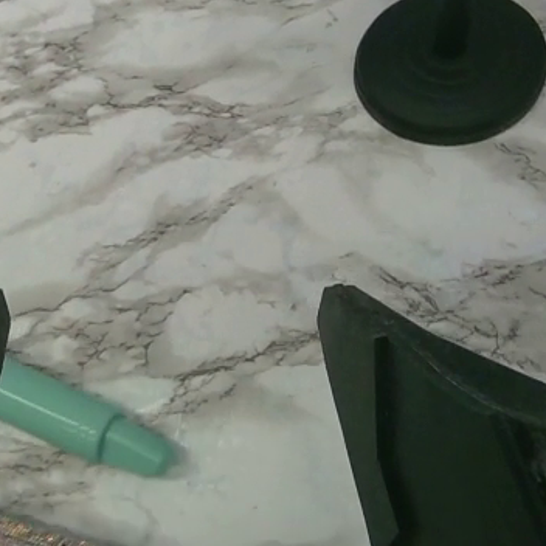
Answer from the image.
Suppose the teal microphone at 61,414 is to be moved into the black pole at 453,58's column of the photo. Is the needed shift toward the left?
No.
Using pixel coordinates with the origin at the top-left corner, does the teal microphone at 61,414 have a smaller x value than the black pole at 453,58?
Yes.
